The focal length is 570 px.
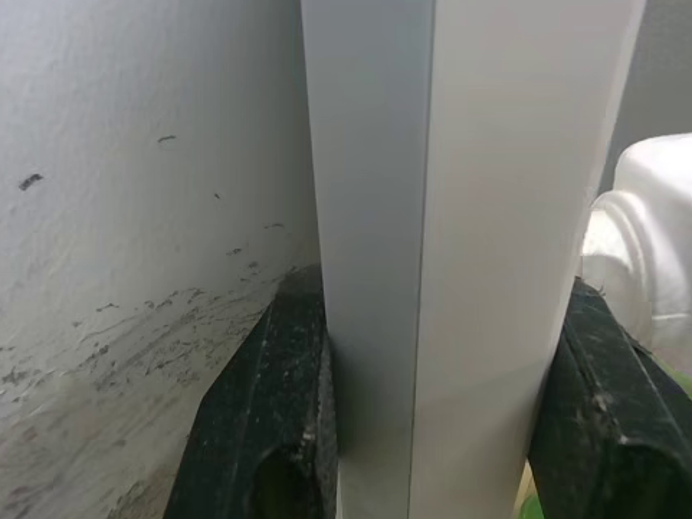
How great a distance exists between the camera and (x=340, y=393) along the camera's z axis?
76 mm

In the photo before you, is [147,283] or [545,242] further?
[147,283]

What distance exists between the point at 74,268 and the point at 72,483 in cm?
3.5

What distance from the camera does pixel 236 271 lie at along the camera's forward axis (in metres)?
0.097

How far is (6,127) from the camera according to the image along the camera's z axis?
0.212ft

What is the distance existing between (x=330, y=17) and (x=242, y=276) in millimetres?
54

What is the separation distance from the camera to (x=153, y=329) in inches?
3.51

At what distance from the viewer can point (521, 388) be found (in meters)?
0.069

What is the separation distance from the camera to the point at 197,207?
0.284 ft

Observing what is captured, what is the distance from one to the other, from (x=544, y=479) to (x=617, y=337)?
0.067ft

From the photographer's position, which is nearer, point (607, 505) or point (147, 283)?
point (607, 505)

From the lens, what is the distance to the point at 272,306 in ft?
0.251

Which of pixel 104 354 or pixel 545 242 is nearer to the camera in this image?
pixel 545 242

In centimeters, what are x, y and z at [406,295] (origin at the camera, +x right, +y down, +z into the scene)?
(0.6, 0.4, 6.2)

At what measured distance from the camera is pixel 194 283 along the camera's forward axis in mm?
92

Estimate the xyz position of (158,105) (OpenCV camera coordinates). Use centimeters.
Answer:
(-2.5, -2.0, 7.6)

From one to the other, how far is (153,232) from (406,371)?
41 millimetres

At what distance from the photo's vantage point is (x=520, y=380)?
0.068 meters

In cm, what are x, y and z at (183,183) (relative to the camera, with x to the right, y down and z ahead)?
(-2.3, -1.1, 8.3)

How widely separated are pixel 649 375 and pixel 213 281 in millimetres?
64
